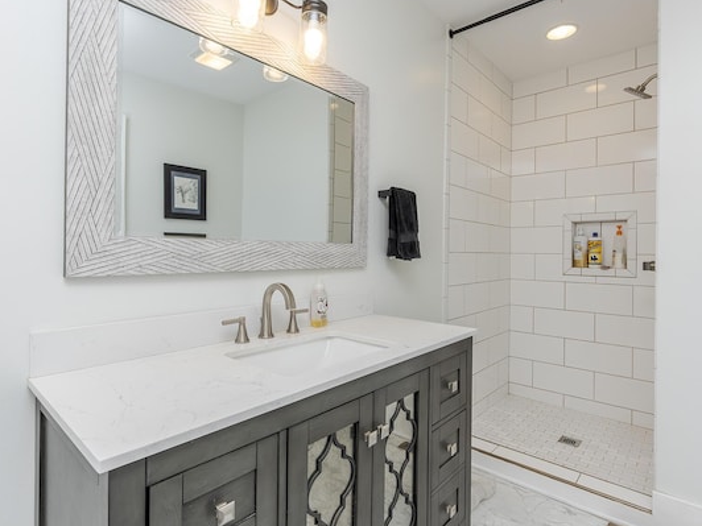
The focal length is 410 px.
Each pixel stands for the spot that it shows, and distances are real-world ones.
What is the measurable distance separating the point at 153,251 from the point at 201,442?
24.1 inches

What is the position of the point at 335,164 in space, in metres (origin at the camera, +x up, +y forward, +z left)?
(0.40, 1.66, 0.06)

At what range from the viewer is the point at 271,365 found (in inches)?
49.5

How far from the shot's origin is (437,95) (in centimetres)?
227

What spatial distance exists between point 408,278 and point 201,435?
4.88 ft

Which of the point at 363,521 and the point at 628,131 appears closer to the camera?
the point at 363,521

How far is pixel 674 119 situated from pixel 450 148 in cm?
104

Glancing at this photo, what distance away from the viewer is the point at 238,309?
1302mm

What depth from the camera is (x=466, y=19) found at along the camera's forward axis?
2294 mm

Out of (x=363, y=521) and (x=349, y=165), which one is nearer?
(x=363, y=521)

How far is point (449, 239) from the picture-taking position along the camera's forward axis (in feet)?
7.71

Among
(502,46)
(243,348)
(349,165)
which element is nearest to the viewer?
(243,348)

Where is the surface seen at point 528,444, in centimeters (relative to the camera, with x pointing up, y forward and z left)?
(-103, 229, -100)

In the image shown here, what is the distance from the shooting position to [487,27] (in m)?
2.35

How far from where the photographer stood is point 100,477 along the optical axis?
60 cm

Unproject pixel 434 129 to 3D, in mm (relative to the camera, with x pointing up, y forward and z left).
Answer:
(724, 2241, -457)

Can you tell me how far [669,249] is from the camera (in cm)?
160

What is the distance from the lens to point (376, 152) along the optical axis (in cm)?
185

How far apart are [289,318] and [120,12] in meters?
0.98

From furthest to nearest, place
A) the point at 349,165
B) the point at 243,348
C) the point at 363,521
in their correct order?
the point at 349,165 → the point at 243,348 → the point at 363,521

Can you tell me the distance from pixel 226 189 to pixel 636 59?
2736 mm

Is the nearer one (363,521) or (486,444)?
(363,521)

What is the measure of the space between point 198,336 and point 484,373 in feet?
7.01
